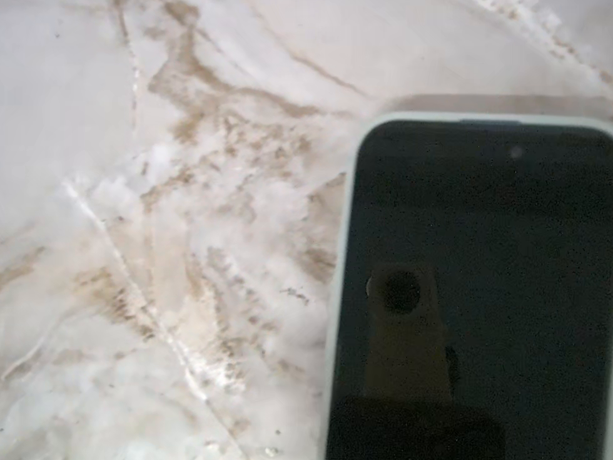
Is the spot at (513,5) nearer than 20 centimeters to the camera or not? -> Yes
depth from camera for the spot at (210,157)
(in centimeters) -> 14 centimeters
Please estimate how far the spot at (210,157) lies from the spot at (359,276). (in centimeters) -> 6 centimeters
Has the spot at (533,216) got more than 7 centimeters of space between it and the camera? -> Yes
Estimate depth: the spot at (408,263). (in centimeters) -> 12 centimeters
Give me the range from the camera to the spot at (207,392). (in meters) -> 0.13 meters
